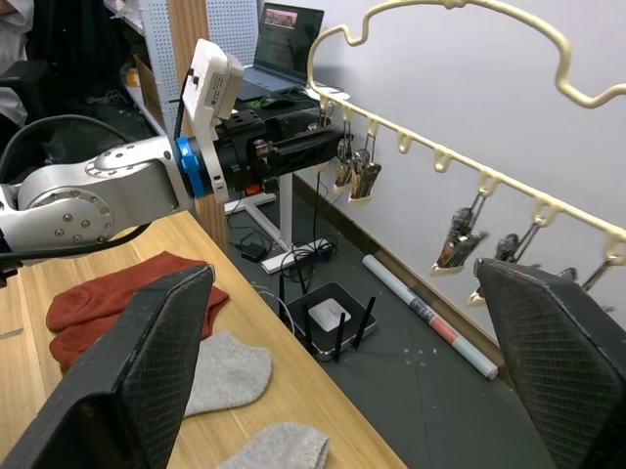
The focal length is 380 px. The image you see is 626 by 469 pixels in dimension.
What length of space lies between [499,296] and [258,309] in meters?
0.429

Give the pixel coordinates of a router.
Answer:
[333,317]

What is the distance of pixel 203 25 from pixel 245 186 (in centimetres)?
34.1

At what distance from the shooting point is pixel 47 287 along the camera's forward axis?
516 mm

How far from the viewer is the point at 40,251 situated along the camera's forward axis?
0.806 feet

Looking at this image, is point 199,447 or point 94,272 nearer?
point 199,447

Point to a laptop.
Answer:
[288, 35]

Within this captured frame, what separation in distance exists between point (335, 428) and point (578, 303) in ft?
1.180

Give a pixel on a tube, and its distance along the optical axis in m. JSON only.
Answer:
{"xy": [430, 317], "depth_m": 1.253}

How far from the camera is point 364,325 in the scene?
1.120 metres

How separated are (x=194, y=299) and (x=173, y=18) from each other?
0.500 metres

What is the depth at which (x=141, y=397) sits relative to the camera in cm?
6.3

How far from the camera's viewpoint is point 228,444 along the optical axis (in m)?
0.362

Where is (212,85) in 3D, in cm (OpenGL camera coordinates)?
(-6.8, 9.9, -25.7)

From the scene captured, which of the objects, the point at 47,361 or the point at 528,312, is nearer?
the point at 528,312

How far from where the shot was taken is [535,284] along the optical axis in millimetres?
80

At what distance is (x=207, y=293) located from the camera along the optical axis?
0.104 metres

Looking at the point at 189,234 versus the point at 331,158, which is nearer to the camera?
the point at 331,158

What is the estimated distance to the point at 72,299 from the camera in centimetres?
48.2

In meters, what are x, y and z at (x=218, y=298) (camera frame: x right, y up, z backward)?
(-0.123, -0.087, -0.497)
